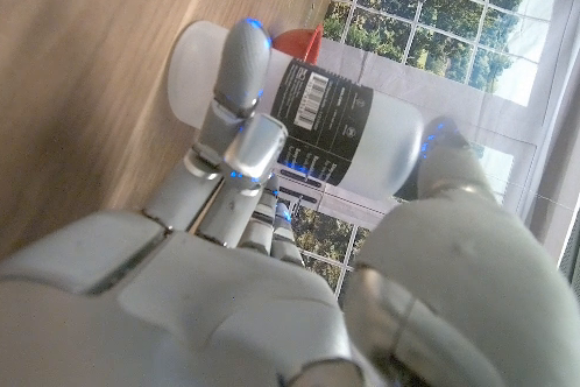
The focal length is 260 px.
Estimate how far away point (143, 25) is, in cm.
12.0
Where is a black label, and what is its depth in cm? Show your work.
Position in the image: (320, 103)
Edges: (273, 106), (359, 139)
Apparent size = sqrt((359 - 273)^2 + (139 - 106)^2) = 92 px
True size ≈ 4.6 cm
Depth = focal length * true size / apparent size = 260 * 4.6 / 92 = 13.0 cm
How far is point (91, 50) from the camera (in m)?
0.099
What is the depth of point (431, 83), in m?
0.797
